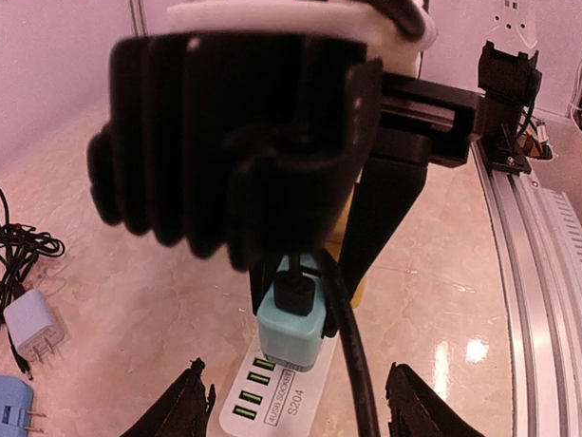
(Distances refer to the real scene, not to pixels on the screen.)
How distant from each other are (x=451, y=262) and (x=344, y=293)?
0.642 feet

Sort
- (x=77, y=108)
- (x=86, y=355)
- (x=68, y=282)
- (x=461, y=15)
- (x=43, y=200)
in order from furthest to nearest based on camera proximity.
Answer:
1. (x=77, y=108)
2. (x=461, y=15)
3. (x=43, y=200)
4. (x=68, y=282)
5. (x=86, y=355)

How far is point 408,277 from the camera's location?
25.9 centimetres

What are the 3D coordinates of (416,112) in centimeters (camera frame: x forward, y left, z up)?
(9.5, -3.8, 3.3)

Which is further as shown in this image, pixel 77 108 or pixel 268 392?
pixel 77 108

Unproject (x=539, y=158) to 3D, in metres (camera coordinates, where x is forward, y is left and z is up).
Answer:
(0.395, -0.367, 0.089)

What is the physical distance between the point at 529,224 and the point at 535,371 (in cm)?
17.4

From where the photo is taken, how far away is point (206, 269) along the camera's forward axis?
272 millimetres

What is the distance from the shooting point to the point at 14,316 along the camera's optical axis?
194 millimetres

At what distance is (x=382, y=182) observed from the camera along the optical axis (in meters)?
0.099

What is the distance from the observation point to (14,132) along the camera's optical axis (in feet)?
1.473

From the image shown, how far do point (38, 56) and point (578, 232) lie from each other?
87.9cm

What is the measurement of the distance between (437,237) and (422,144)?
226 mm

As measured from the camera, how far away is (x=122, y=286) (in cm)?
25.8

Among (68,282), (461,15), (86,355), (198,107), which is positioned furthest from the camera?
(461,15)

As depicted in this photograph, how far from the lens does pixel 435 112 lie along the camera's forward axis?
94 millimetres

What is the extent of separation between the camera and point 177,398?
7.4cm

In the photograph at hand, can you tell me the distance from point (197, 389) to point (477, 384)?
0.193 m

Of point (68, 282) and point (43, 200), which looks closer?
point (68, 282)

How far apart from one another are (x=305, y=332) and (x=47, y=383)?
0.217 meters

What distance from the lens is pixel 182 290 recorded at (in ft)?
0.841

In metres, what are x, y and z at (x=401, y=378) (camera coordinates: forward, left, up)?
(0.082, -0.030, -0.044)

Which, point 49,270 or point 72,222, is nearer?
point 49,270
